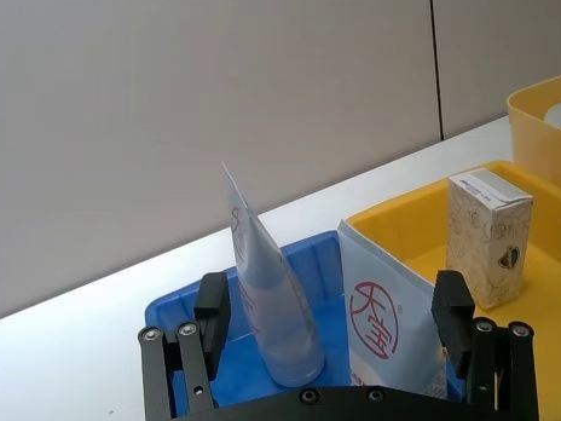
Relative to the camera, the spot at x=188, y=122 sits at a depth of 51.6cm.
Relative to the camera, the spot at x=217, y=334 sits at a depth of 16.0cm.
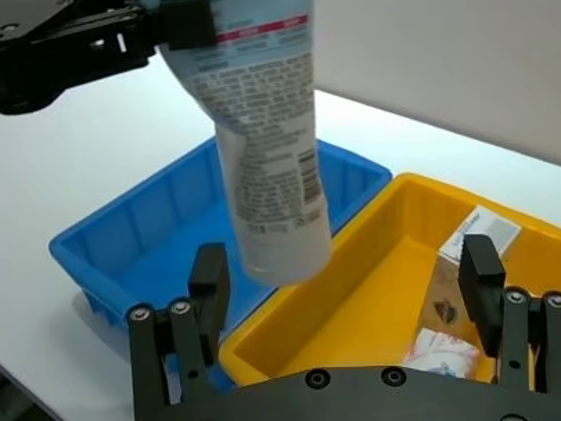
Relative to the camera, the spot at x=147, y=308 sits at a depth of 16.0cm.
Relative to the camera, the spot at x=502, y=105 sits at a depth of 58.4cm.
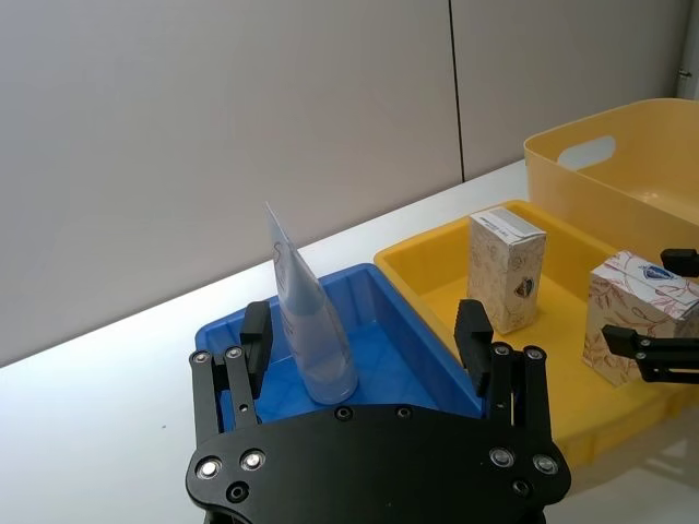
Relative to the camera, the spot at x=450, y=234 sits at a depth of 44.2cm.
Relative to the camera, the spot at x=26, y=173 sits at a depth of 41.1cm.
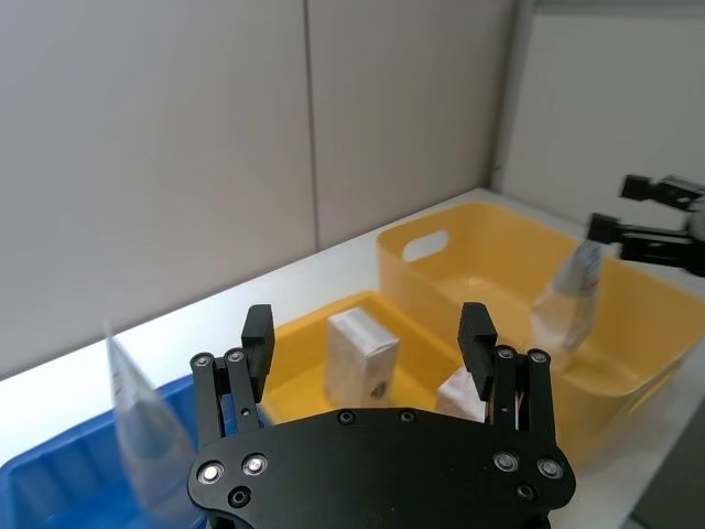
Relative to the camera, the spot at x=535, y=225 sits at a depth of 54.2cm.
Relative to the camera, the spot at x=457, y=36 sits at a depth of 67.9cm.
